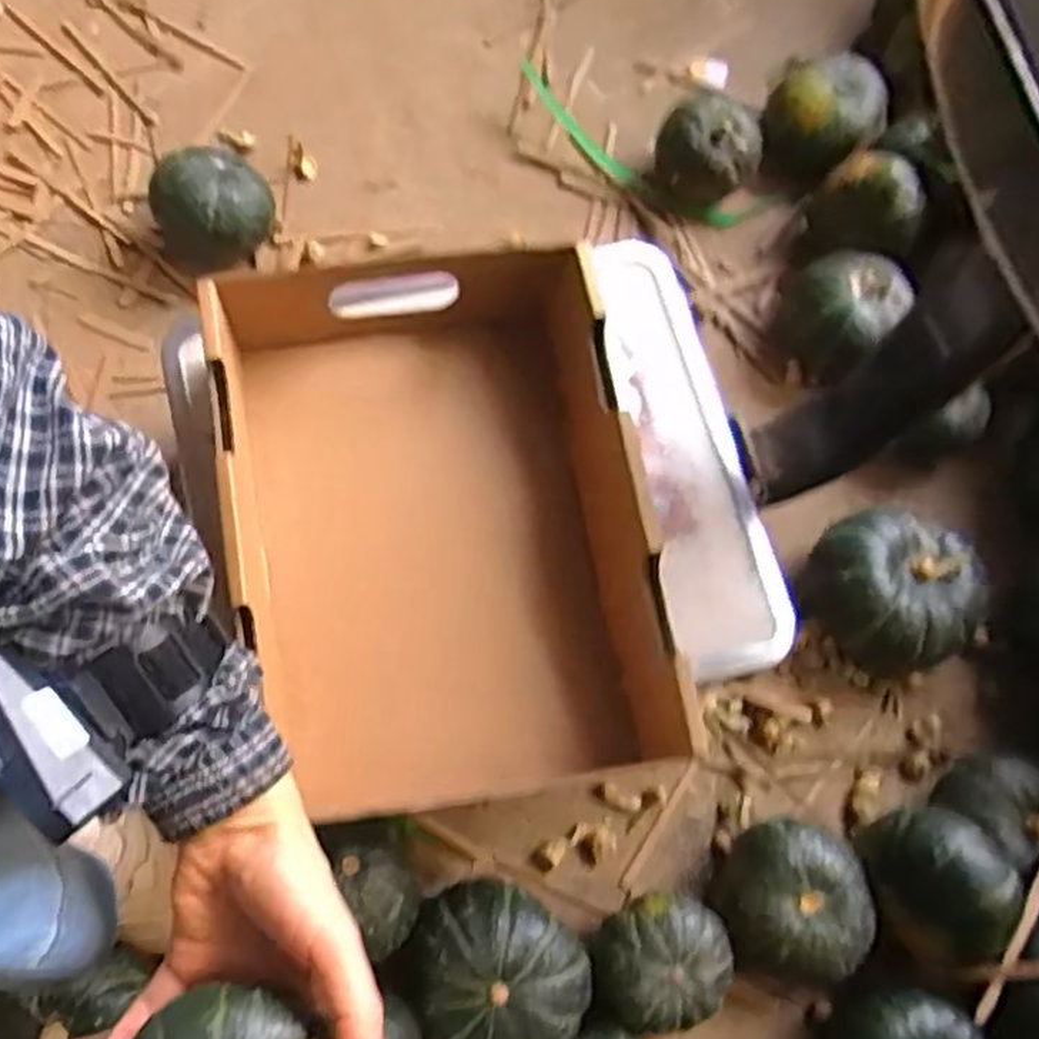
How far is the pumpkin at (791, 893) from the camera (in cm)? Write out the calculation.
Edge pixels: (791, 818), (791, 985)
True size ≈ 10.3 cm
Size in the image = 985 - 818 = 167 px
Focal length ≈ 850 px
Depth = focal length · true size / size in the image = 850 · 10.3 / 167 = 52.4 cm
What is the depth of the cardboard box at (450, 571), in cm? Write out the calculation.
Edge pixels: (377, 262), (494, 797)
True size ≈ 30.8 cm
Size in the image = √((494 - 377)² + (797 - 262)²) = 548 px
Depth = focal length · true size / size in the image = 850 · 30.8 / 548 = 47.8 cm
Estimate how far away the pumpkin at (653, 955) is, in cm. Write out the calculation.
Edge pixels: (591, 965), (734, 965)
True size ≈ 8.6 cm
Size in the image = 734 - 591 = 143 px
Depth = focal length · true size / size in the image = 850 · 8.6 / 143 = 51.1 cm
